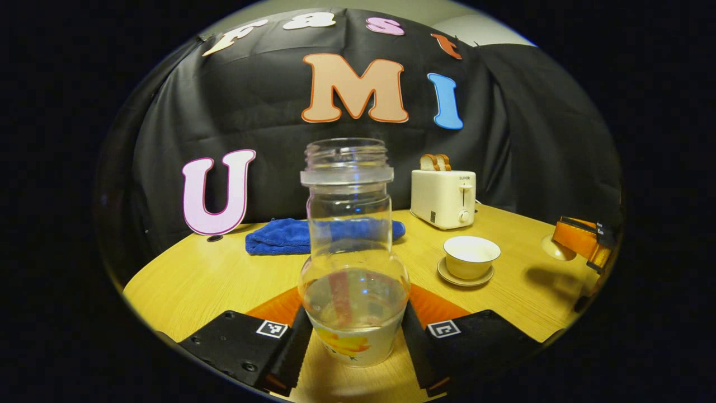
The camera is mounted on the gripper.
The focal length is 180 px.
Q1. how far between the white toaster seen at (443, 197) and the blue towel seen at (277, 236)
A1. 17.2 in

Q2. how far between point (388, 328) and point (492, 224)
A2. 21.6 in

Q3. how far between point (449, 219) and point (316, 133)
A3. 20.2 in

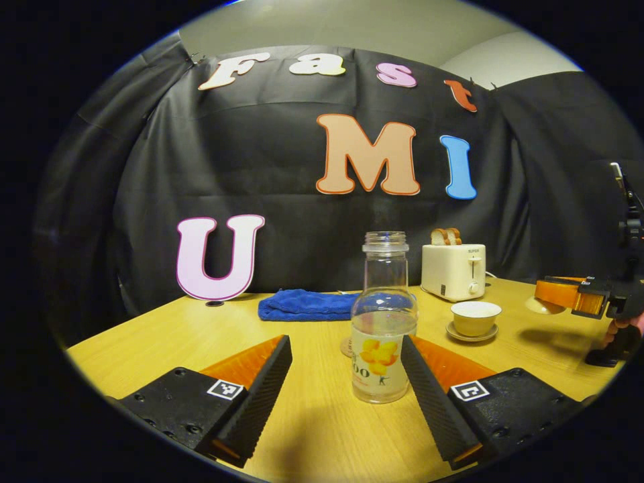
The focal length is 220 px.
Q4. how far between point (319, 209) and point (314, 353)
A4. 20.5 in

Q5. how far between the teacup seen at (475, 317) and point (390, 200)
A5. 21.9 in

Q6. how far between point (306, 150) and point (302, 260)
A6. 16.8 in

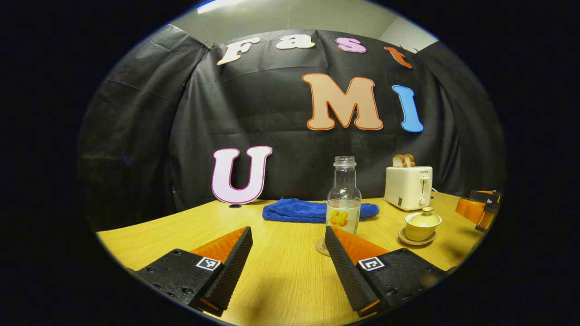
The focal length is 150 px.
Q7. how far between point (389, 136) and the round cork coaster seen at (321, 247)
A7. 26.9 in

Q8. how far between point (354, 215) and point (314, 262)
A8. 4.7 in

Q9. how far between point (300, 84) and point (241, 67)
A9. 16.8 in

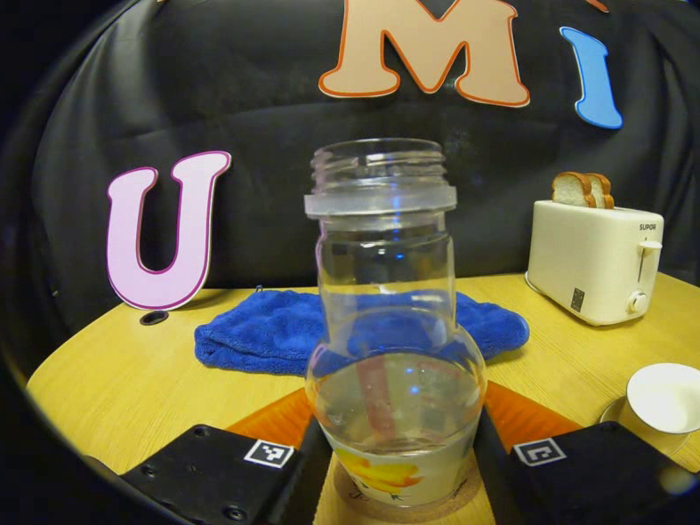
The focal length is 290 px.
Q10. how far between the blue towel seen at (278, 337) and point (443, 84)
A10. 20.5 in

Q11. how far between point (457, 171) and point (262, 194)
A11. 14.4 in

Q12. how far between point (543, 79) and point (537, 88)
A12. 1.5 in

